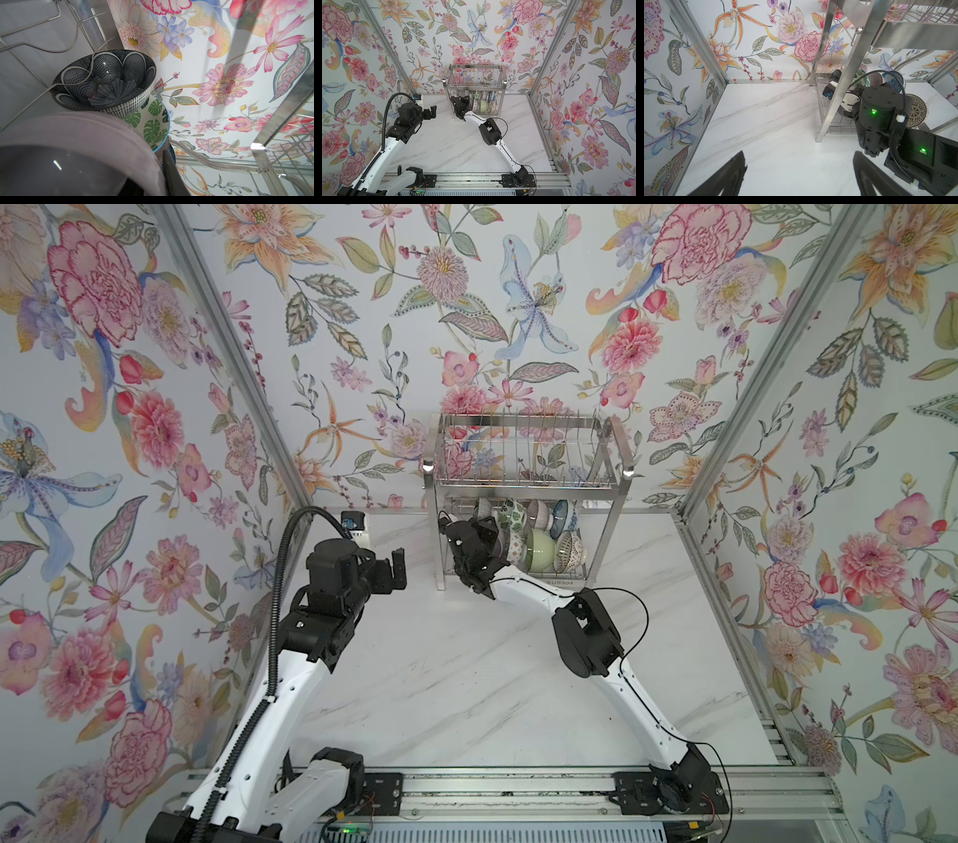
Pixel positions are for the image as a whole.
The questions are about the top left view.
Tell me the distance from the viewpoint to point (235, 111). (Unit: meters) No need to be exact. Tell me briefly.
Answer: It's about 0.37 metres away.
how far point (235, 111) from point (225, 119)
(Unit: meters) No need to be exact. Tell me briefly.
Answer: About 0.05 metres.
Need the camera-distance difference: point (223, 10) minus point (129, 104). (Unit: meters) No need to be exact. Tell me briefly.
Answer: By about 0.09 metres.
